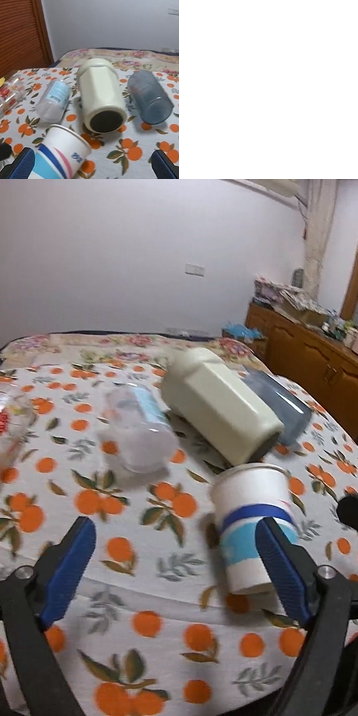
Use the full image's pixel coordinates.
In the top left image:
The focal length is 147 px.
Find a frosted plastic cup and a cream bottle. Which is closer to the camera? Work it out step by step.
Frosted plastic cup: pixel (54, 102), depth ≈ 25.9 cm
Cream bottle: pixel (100, 97), depth ≈ 21.8 cm
Depths: 21.8 < 25.9
Closer to the camera: cream bottle
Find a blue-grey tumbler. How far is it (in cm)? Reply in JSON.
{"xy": [149, 99], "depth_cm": 22.9}
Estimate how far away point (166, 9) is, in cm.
146.5
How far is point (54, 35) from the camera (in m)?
2.140
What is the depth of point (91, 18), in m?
1.842
